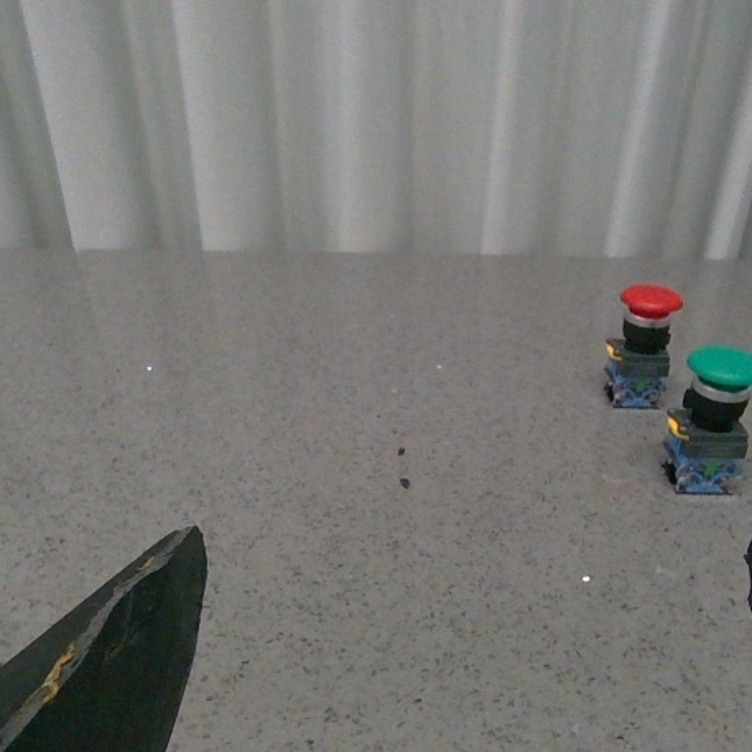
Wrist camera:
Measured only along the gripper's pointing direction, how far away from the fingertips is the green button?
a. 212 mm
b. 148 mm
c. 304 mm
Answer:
a
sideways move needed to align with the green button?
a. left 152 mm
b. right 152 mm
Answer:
b
